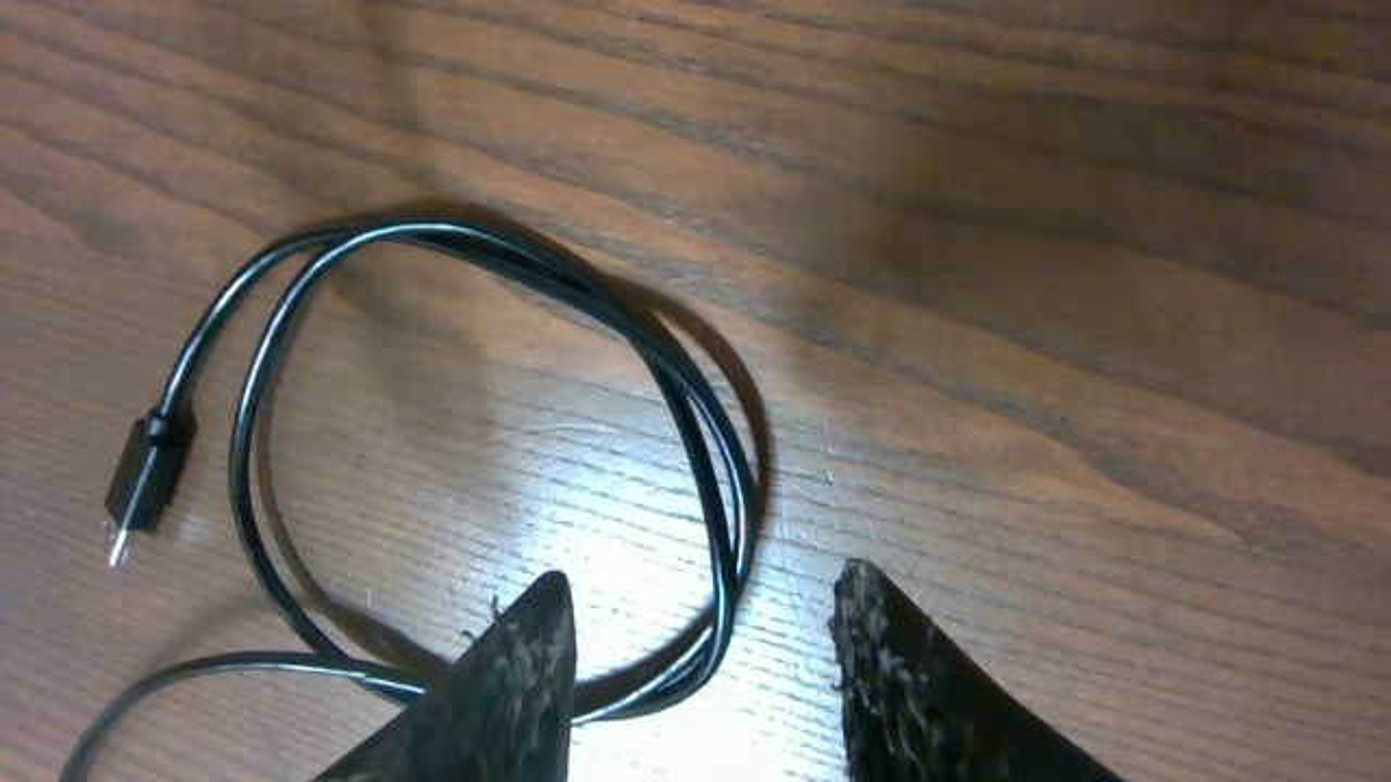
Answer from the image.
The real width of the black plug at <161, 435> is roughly 0.6in.
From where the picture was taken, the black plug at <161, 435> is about 7.3in away.
